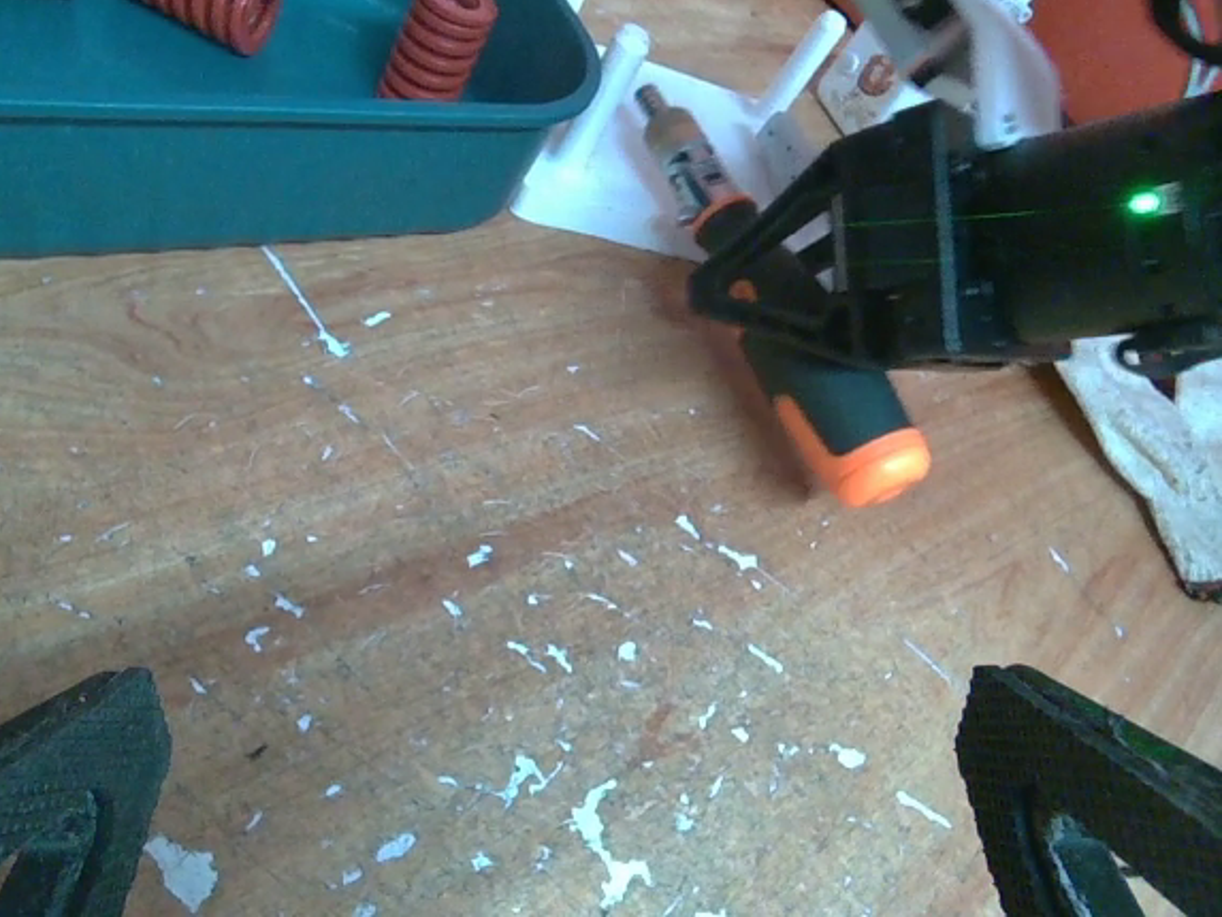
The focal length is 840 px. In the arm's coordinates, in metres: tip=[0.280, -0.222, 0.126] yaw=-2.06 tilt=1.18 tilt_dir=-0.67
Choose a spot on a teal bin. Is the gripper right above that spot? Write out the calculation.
Teal bin: pixel (35, 126)
Where the gripper would land: (354, 885)
Offset right in the picture ≈ -0.106 m
Offset up in the picture ≈ 0.131 m
Picture right, in the arm's axes = (cos(yaw), sin(yaw)) = (cos(-2.06), sin(-2.06)) = (-0.470, -0.883)
Picture up, in the arm's axes = (-sin(yaw), cos(yaw)) = (0.883, -0.470)
Move = offset right × picture right + offset up × picture up = -0.106 × (-0.470, -0.883) + 0.131 × (0.883, -0.470) = (0.165, 0.032) m
New position = tip + move = (0.280, -0.222) + (0.165, 0.032) = (0.445, -0.190) m
Length of the move = √(0.165² + 0.032²) = 0.168 m
Lined up (within 0.02 m)? 0.168 ≥ 0.02, so no
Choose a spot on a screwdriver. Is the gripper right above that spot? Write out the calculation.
Screwdriver: pixel (845, 416)
Where the gripper would land: (354, 885)
Offset right in the picture ≈ 0.120 m
Offset up in the picture ≈ 0.127 m
Picture right, in the arm's axes = (cos(yaw), sin(yaw)) = (cos(-2.06), sin(-2.06)) = (-0.470, -0.883)
Picture up, in the arm's axes = (-sin(yaw), cos(yaw)) = (0.883, -0.470)
Move = offset right × picture right + offset up × picture up = 0.120 × (-0.470, -0.883) + 0.127 × (0.883, -0.470) = (0.056, -0.166) m
New position = tip + move = (0.280, -0.222) + (0.056, -0.166) = (0.336, -0.388) m
Length of the move = √(0.056² + (-0.166)²) = 0.175 m
Lined up (within 0.02 m)? 0.175 ≥ 0.02, so no
